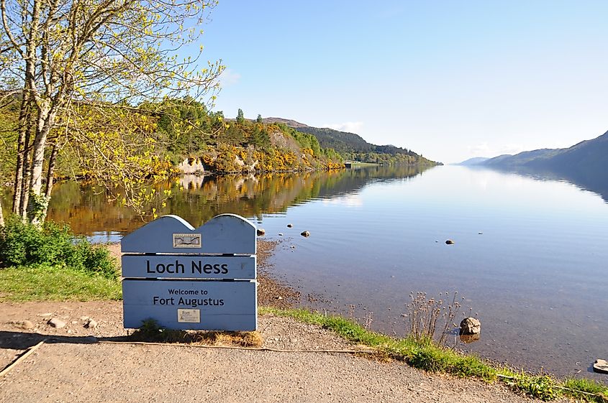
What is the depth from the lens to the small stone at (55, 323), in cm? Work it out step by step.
Edge pixels: (48, 319), (64, 327)
Real size across the line of sight ≈ 31.0 cm
Apparent size = √((64 - 48)² + (327 - 319)²) = 18 px
Focal length ≈ 400 px
Depth = focal length · real size / apparent size = 400 · 31.0 / 18 = 688.9 cm
